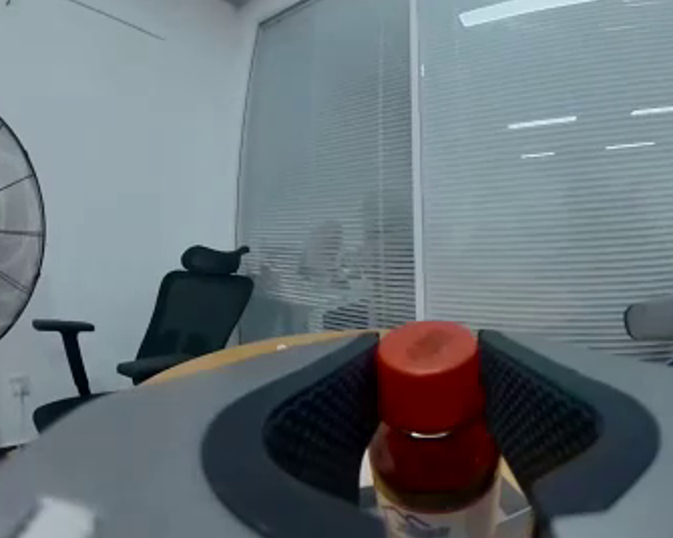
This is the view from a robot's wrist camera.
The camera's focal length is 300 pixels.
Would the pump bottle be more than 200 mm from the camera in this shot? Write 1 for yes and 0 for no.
not visible
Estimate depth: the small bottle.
104 mm
